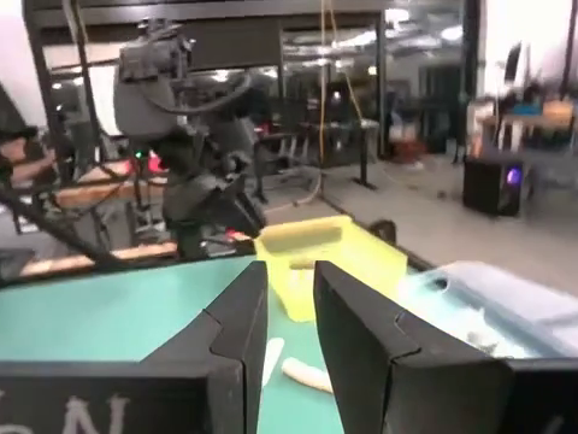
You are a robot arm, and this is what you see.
Distance of the spot at 308,186 from camera < 8 metres?
[A] No
[B] Yes

B

Going by depth from the camera, is the spot at 48,339 the nearer one relative to the spot at 378,287?
[A] Yes
[B] No

A

Looking at this photo, what's the depth of the spot at 546,185?
[A] 0.8 metres
[B] 3.6 metres
[C] 2.2 metres
[D] 1.4 metres

B

What's the camera's distance to the spot at 279,60?
[A] 2.4 metres
[B] 4.4 metres

B

At what distance from the camera does the spot at 23,63 appear?
[A] 10.0 metres
[B] 5.1 metres
[C] 2.6 metres
[D] 19.4 metres

C

